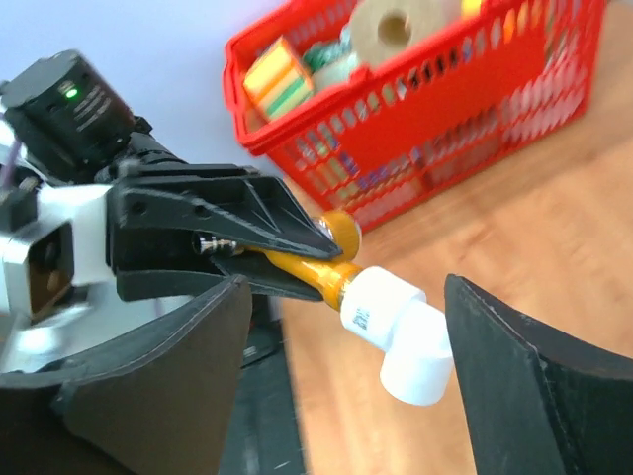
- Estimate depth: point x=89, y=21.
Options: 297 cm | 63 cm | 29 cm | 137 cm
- 63 cm
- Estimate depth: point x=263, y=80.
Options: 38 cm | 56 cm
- 56 cm
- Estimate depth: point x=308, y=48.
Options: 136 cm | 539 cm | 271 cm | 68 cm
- 68 cm
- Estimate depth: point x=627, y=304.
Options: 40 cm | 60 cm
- 40 cm
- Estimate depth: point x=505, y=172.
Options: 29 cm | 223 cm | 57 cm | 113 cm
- 57 cm
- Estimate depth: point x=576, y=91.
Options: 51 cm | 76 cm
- 51 cm
